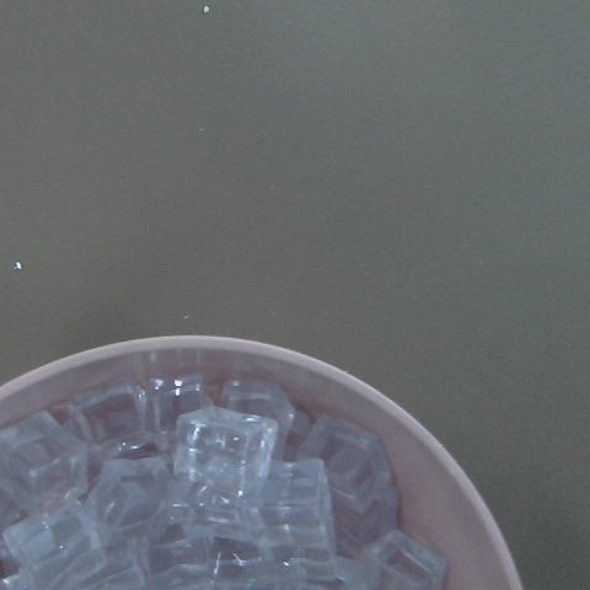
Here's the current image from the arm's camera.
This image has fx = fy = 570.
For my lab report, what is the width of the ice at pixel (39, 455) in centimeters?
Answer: Around 2.4 centimeters
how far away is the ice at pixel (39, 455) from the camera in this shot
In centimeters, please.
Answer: Around 17.0 centimeters
